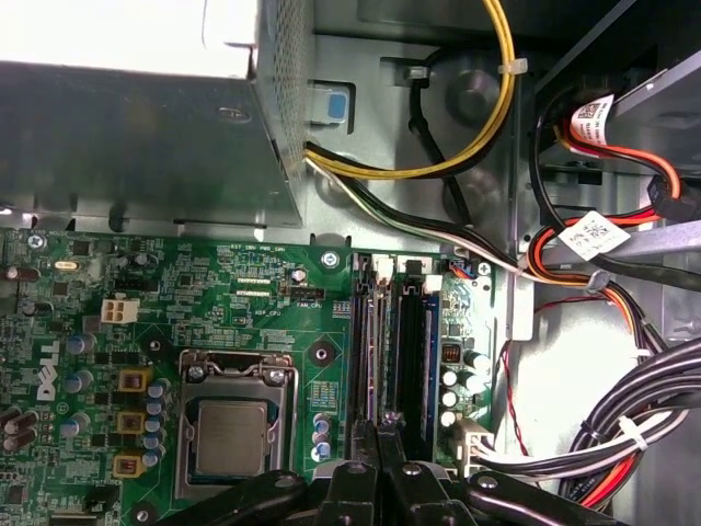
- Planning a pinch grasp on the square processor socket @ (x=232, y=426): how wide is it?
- 3.0 centimetres
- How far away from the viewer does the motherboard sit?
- 19.5 centimetres
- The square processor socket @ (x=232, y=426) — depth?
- 19.0 centimetres
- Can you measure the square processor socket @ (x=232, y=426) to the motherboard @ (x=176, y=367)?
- 3.7 centimetres
